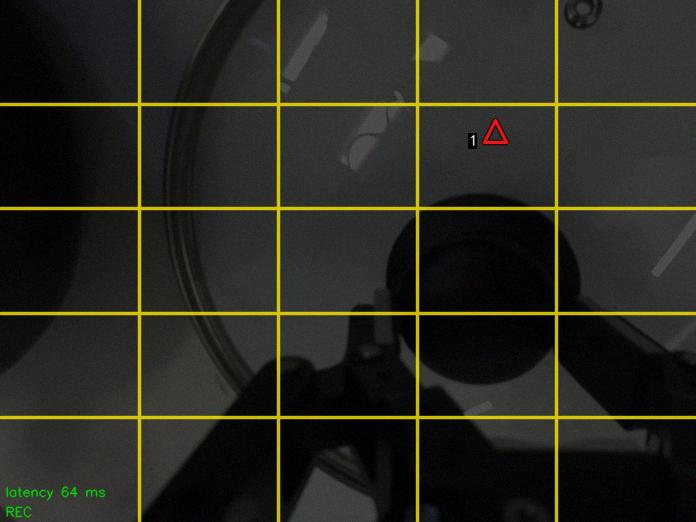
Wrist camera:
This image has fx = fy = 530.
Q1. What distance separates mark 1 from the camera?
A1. 7.3 in, roughly.

